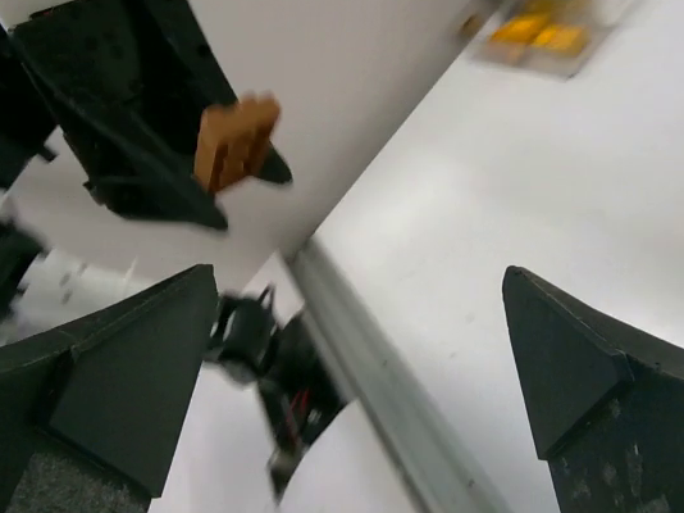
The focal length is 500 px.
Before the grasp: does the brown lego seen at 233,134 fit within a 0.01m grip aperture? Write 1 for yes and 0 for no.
0
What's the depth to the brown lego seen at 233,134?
~0.192m
